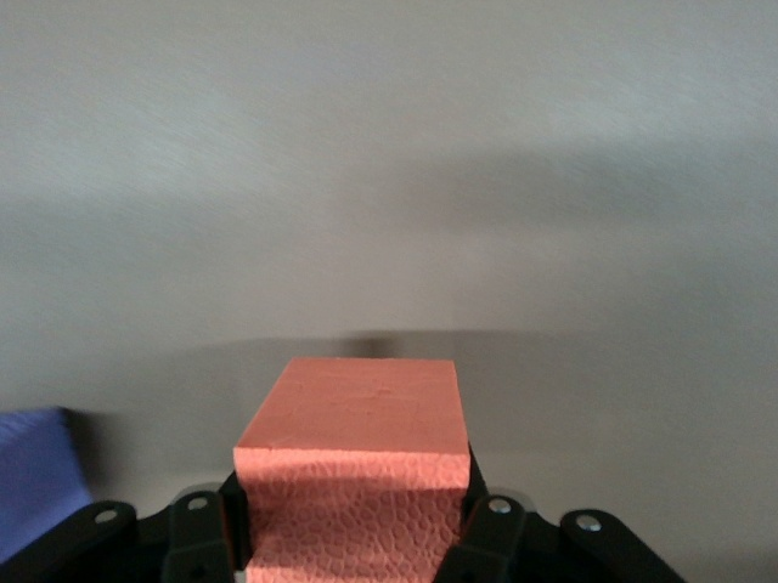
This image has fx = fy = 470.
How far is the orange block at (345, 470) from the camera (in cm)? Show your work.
True span ≈ 6.0 cm
Edge pixels: (236, 470), (468, 470)
Apparent span = 468 - 236 = 232 px
Distance = focal length * true span / apparent span = 470 * 6.0 / 232 = 12.2 cm
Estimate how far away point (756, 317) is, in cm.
21.3
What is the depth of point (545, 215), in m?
0.202
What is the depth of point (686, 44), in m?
0.184
